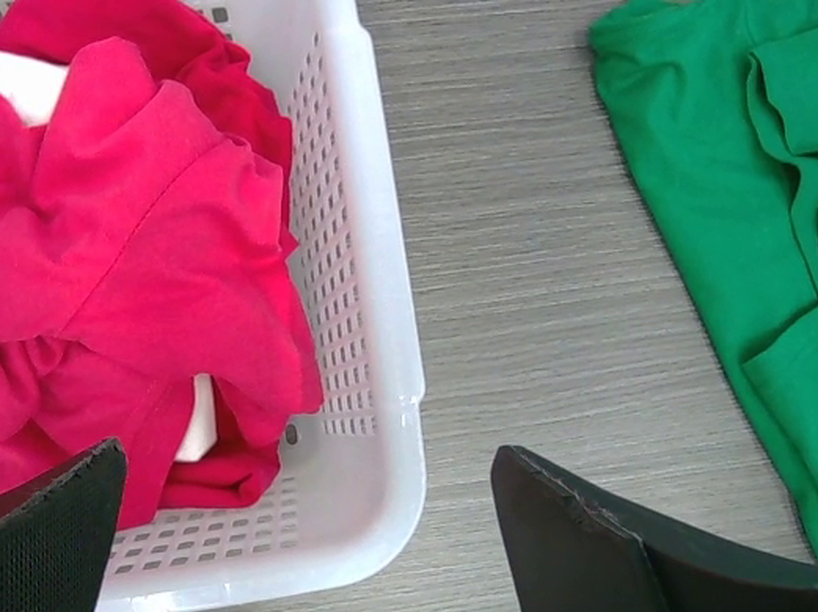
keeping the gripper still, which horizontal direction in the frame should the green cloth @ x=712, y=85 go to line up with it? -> left
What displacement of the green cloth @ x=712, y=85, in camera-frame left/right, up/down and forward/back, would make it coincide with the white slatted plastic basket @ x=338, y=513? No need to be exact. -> 0.20 m left, 0.21 m down and 0.09 m back
